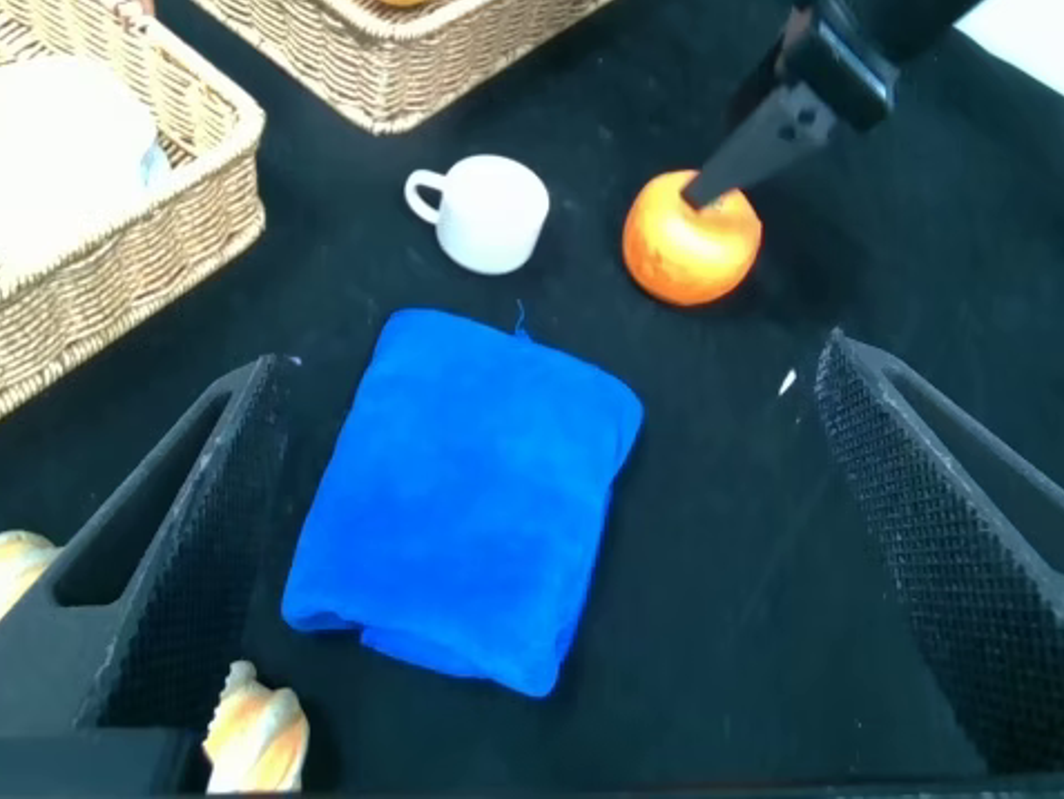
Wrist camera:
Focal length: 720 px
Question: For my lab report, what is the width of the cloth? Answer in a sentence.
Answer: The breadth of the cloth is about 118 millimeters.

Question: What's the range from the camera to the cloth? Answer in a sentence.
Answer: The camera is separated from the cloth by 288 millimeters.

